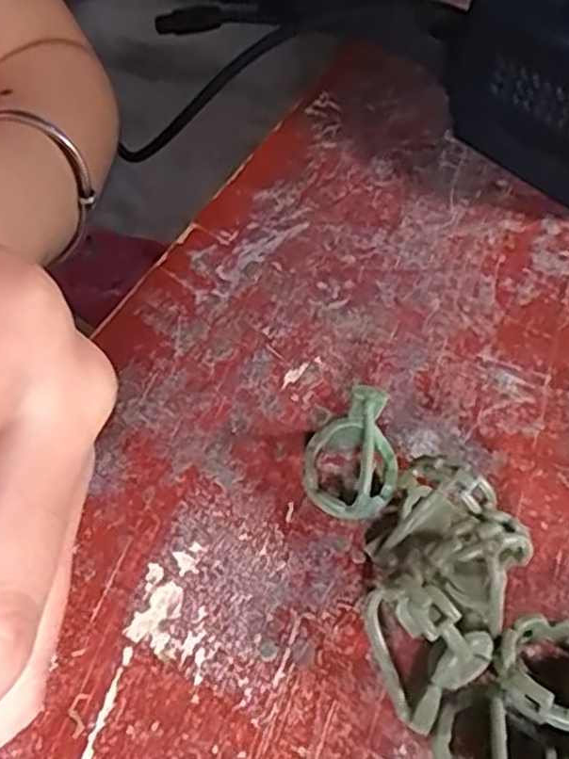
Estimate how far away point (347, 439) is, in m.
0.17
